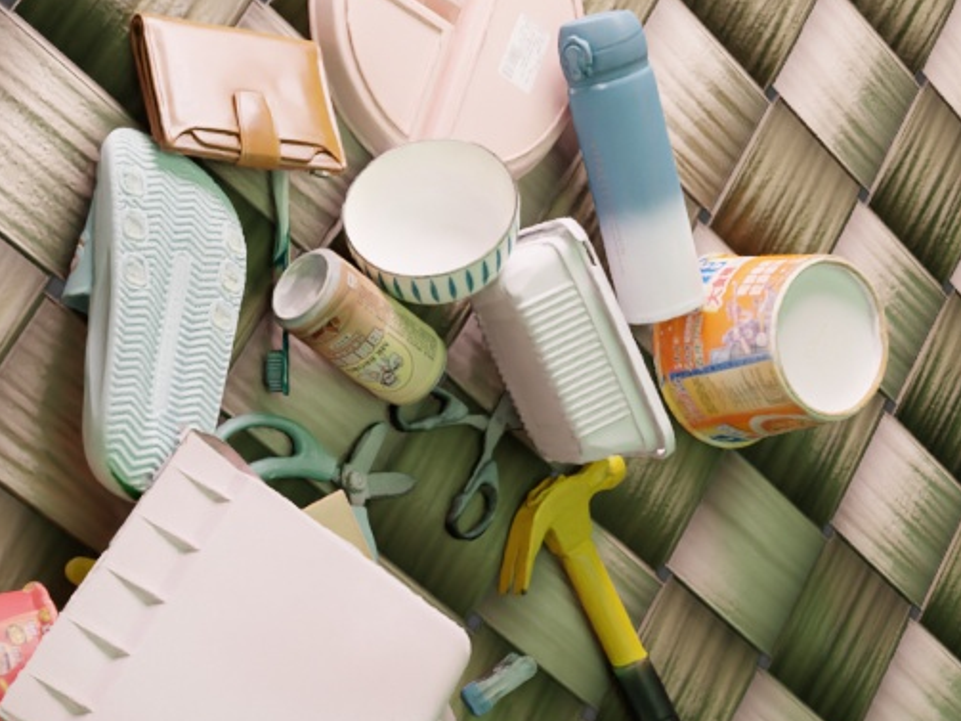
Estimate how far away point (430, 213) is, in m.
1.135
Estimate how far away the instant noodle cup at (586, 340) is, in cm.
119.2
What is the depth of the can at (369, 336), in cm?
114.4
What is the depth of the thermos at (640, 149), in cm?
124.7
